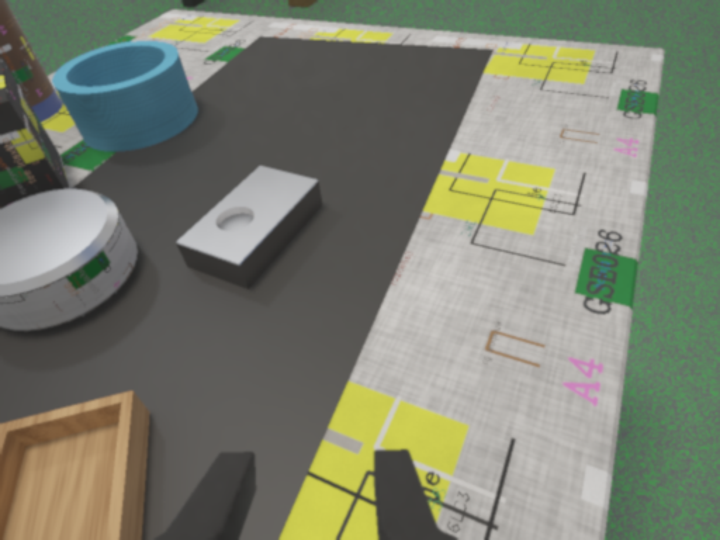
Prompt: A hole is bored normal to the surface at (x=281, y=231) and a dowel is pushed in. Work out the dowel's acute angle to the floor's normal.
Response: Around 89 degrees

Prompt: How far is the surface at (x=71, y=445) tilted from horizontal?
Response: Around 0 degrees

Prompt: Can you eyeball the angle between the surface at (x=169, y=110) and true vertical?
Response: Around 0 degrees

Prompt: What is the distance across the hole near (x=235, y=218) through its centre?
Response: Around 2 centimetres

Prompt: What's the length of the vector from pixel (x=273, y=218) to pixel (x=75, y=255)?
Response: Around 10 centimetres

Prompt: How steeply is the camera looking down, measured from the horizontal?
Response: Around 45 degrees

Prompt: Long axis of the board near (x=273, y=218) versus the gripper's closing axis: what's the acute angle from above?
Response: Around 61 degrees

